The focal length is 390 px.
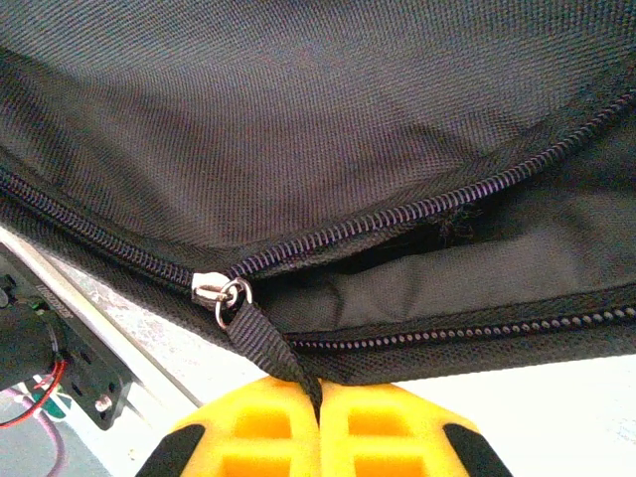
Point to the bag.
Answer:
[298,119]

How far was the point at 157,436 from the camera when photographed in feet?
1.021

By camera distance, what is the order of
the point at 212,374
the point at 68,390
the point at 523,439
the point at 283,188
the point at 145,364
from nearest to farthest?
the point at 283,188, the point at 523,439, the point at 212,374, the point at 145,364, the point at 68,390

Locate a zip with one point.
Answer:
[417,211]

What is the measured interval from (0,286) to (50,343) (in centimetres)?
8.7

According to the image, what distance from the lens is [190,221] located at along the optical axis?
128 millimetres

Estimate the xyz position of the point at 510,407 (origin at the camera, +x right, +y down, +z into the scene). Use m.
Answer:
(0.087, 0.080, 0.179)

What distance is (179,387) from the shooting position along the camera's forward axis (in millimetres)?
287

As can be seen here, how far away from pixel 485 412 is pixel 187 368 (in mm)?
198

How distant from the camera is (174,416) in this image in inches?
11.66

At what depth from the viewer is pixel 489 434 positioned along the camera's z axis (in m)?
0.186

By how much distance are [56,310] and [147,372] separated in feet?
0.346

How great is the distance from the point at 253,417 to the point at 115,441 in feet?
1.151

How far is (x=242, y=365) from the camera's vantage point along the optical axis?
251mm

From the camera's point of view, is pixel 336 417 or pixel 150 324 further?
pixel 150 324

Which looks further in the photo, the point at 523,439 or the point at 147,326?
the point at 147,326

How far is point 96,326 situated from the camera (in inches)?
12.65

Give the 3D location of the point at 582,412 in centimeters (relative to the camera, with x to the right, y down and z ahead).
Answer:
(11.2, 7.6, 16.5)

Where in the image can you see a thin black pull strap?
[266,343]

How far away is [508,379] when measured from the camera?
176mm
